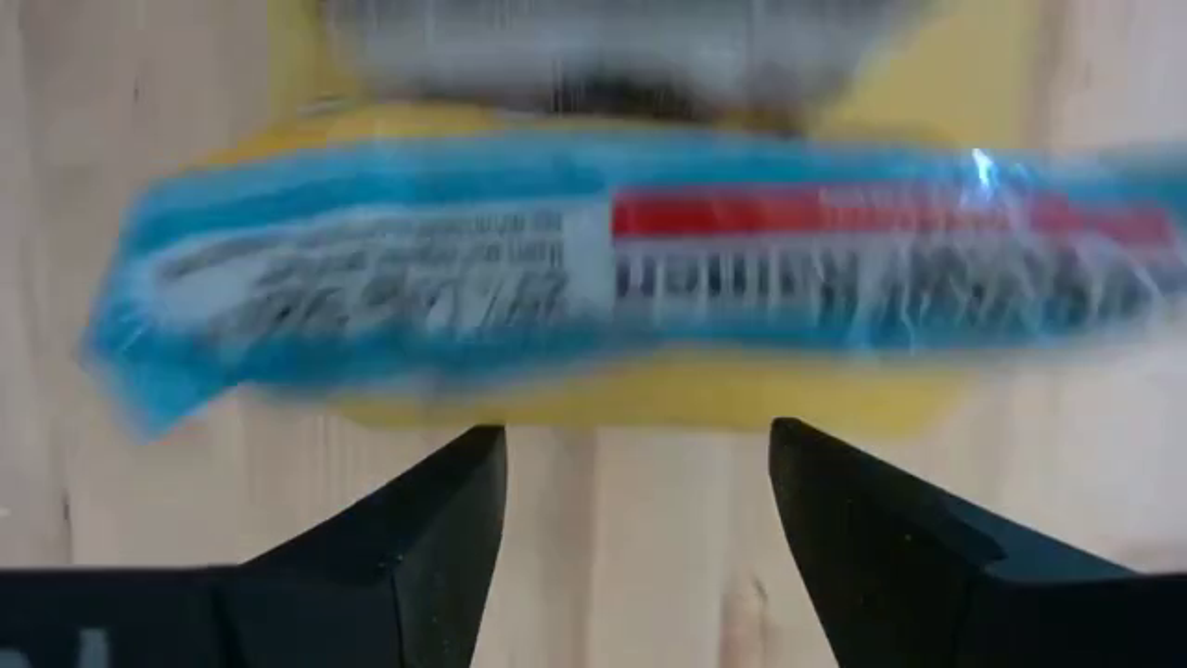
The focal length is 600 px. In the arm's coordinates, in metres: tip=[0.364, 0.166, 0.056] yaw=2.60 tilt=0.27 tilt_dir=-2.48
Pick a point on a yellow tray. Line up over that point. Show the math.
Yellow tray: at (612, 394)
Spot straight below the gripper: (604, 381)
Gap right in the picture ≈ 0.003 m
Gap up in the picture ≈ -0.004 m
Picture right, in the arm's axes = (cos(yaw), sin(yaw)) = (cos(2.60), sin(2.60)) = (-0.857, 0.516)
Picture up, in the arm's axes = (-sin(yaw), cos(yaw)) = (-0.516, -0.857)
Move = gap right × picture right + gap up × picture up = 0.003 × (-0.857, 0.516) + (-0.004) × (-0.516, -0.857) = (-0.001, 0.005) m
New position = tip + move = (0.364, 0.166) + (-0.001, 0.005) = (0.363, 0.171) m
Length of the move = √((-0.001)² + 0.005²) = 0.005 m
Already lined up (within 0.02 m)? 0.005 < 0.02, so yes
